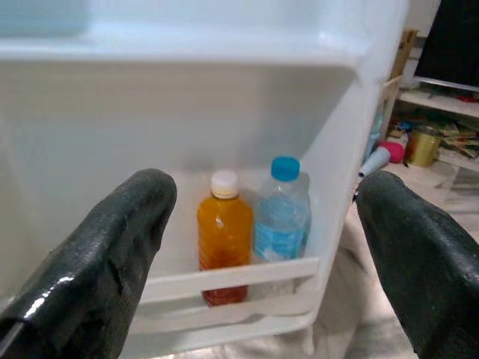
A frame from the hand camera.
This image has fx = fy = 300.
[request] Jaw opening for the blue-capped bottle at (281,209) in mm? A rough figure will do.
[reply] About 60 millimetres
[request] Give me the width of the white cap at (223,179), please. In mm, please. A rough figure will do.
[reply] About 27 millimetres
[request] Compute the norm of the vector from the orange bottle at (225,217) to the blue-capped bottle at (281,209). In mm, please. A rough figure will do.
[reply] About 62 millimetres
